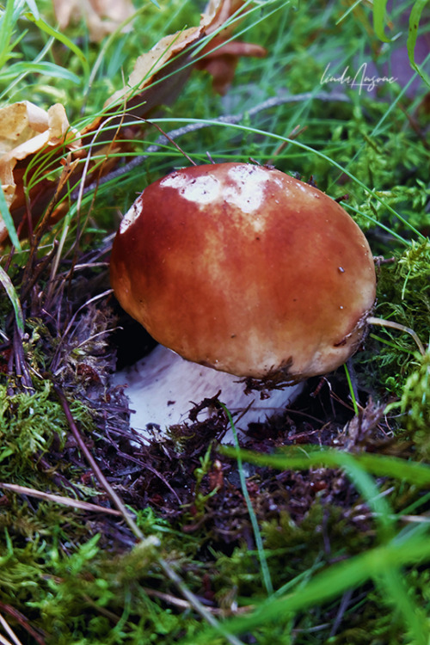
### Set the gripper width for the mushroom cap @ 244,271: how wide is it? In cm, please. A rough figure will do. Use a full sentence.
The physical width of the mushroom cap @ 244,271 comes out to 8 cm.

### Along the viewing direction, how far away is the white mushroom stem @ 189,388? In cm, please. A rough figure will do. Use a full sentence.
In camera coordinates, the white mushroom stem @ 189,388 has a depth of 26 cm.

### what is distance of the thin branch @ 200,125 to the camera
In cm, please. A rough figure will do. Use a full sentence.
Relative to the camera, the thin branch @ 200,125 sits at a depth of 29 cm.

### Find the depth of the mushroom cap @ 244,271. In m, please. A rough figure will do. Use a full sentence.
Measured from the camera, the mushroom cap @ 244,271 is 0.21 m away.

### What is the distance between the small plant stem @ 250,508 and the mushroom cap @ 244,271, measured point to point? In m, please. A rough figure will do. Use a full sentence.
The vector from the small plant stem @ 250,508 to the mushroom cap @ 244,271 has a length of 0.07 m.

